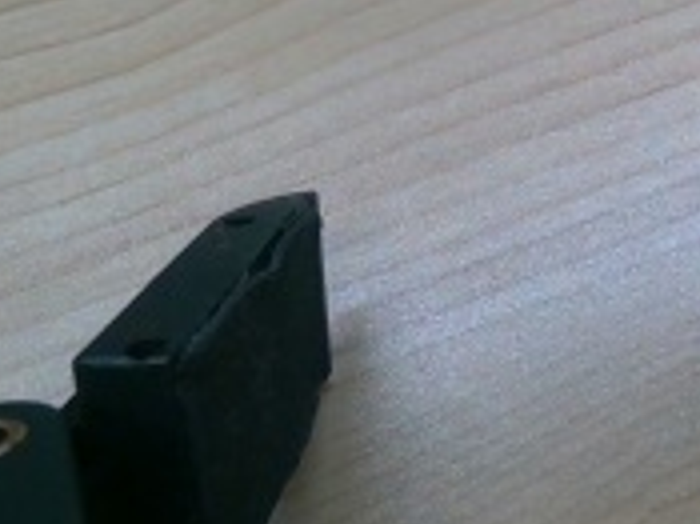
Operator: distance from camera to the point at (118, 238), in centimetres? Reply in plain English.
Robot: The distance from the camera to the point at (118, 238) is 12.2 centimetres.
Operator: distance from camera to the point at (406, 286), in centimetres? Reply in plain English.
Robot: The distance from the camera to the point at (406, 286) is 11.2 centimetres.
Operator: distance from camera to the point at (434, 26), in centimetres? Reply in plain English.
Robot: The distance from the camera to the point at (434, 26) is 13.0 centimetres.
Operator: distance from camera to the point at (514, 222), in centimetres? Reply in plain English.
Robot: The distance from the camera to the point at (514, 222) is 11.3 centimetres.
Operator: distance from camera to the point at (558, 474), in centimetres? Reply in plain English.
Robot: The distance from the camera to the point at (558, 474) is 9.8 centimetres.
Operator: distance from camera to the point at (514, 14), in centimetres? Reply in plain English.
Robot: The distance from the camera to the point at (514, 14) is 12.9 centimetres.
